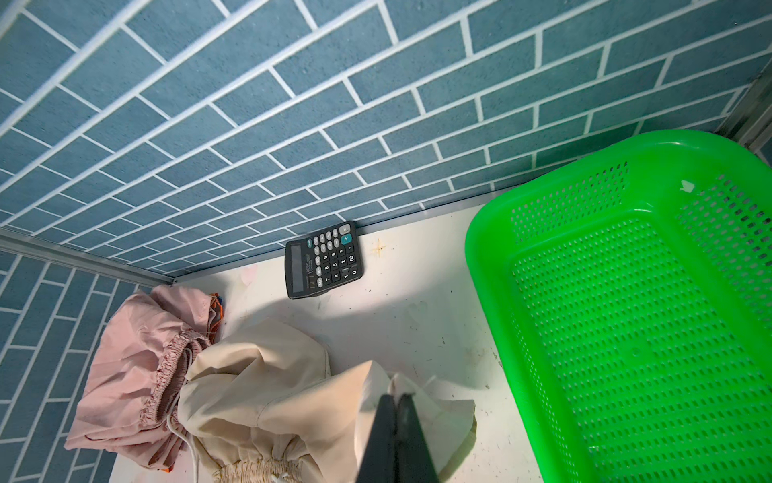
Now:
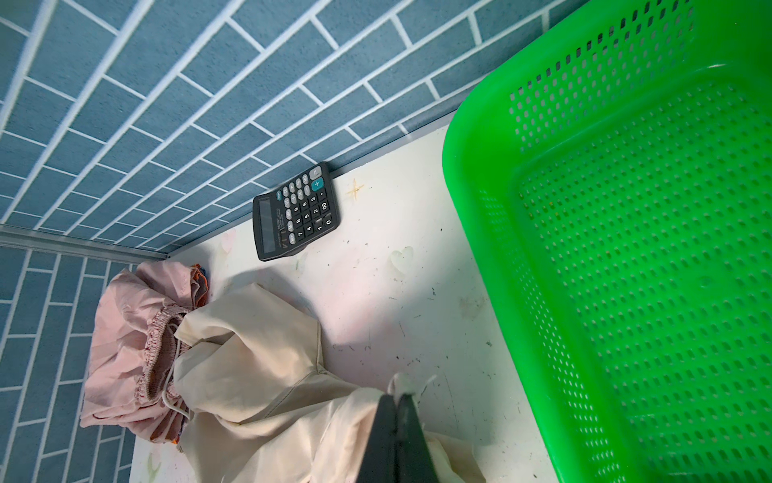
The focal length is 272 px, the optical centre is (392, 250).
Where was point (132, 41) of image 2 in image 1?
[245, 132]
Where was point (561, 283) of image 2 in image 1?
[541, 344]
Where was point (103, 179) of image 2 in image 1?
[158, 212]
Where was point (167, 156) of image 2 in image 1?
[224, 202]
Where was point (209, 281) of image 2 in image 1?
[224, 309]
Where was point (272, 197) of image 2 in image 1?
[302, 243]
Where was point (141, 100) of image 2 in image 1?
[228, 165]
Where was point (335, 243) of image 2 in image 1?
[358, 290]
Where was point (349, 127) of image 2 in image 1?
[381, 200]
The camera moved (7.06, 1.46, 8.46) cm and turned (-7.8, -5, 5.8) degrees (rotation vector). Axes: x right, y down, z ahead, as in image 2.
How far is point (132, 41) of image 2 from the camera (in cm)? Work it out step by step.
Match in image 1: (245, 132)
Lens distortion: small, but non-square pixels can throw off triangulation
Estimated depth ≈ 25.3 cm
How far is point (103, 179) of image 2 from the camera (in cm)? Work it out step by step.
Match in image 1: (158, 212)
Lens distortion: small
Without the rotation = (158, 212) rotated by (7.8, 5, -5.8) degrees = (188, 199)
Parallax in x = 188 - 103 = 85 px
Pixels from centre = 188 - 392 = -204 px
Depth = (focal length * move right - pixels from centre * move ahead) / parallax = (272 * 7.06 - (-204) * 8.46) / 85 = (1920.32 - (-1725.84)) / 85 = 3646.16 / 85 = 42.9 cm
